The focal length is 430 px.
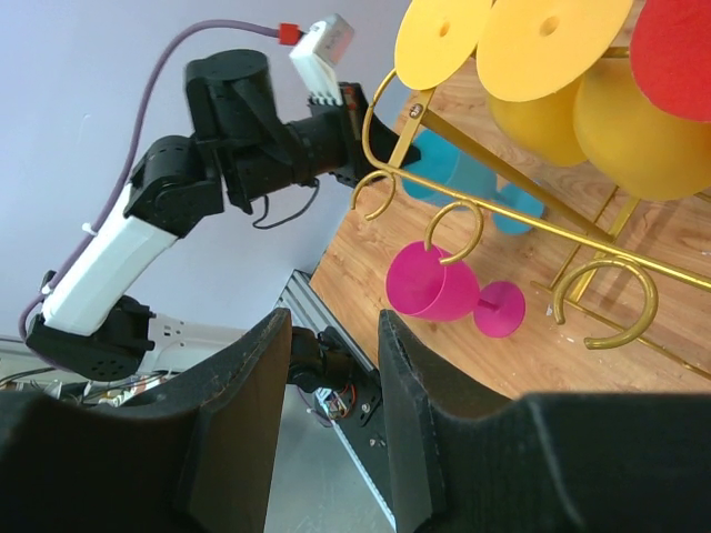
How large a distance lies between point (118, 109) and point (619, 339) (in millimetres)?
766

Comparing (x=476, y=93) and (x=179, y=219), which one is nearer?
(x=179, y=219)

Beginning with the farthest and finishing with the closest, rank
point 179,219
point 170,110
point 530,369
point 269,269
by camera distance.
point 269,269 > point 170,110 > point 530,369 > point 179,219

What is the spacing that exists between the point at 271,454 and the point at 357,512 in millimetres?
616

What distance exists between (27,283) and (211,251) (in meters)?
0.32

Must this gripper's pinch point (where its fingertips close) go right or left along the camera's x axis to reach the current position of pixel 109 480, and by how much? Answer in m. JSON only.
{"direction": "left", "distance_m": 0.019}

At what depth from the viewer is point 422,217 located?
71.8cm

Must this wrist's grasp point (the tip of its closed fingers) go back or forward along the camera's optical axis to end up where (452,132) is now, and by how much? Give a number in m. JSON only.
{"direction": "forward", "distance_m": 0.133}

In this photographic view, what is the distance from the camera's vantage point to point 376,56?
84.0 cm

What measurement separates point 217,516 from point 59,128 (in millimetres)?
773

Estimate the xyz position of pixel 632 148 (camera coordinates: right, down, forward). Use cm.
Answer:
(15.9, -6.6, 24.3)

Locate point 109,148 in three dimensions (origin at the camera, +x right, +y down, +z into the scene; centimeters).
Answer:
(-40.1, -19.1, 70.7)

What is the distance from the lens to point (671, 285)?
1.380 ft

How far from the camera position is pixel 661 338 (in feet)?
1.36

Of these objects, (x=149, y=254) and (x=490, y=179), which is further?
(x=490, y=179)

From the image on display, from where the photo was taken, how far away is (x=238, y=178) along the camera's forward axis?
0.38 meters

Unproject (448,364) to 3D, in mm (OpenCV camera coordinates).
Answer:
(21, 23, 96)

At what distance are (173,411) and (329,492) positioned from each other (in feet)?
2.37

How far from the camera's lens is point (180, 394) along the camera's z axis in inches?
3.03

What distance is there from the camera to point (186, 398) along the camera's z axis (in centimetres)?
7.5

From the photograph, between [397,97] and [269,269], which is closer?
[397,97]

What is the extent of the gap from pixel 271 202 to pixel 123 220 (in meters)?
0.51

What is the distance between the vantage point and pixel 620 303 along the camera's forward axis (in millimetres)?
451

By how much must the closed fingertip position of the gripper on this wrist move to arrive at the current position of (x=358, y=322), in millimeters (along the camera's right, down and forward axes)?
(17, 84, 618)

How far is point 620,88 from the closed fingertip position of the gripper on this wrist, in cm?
20.2

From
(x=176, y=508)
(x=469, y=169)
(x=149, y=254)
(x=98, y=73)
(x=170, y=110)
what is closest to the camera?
(x=176, y=508)

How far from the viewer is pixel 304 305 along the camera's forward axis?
2.980ft
